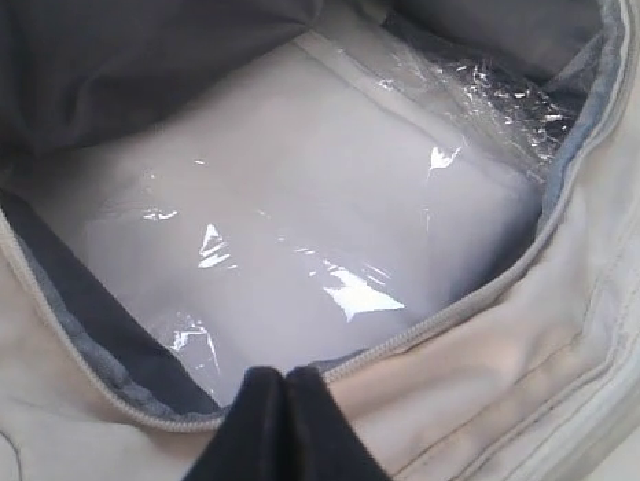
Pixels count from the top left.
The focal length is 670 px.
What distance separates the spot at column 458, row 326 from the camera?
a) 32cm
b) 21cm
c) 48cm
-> b
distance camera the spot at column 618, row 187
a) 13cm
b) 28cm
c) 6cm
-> b
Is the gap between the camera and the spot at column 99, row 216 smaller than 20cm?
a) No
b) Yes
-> a
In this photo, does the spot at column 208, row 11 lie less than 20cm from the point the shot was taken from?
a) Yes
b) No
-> b
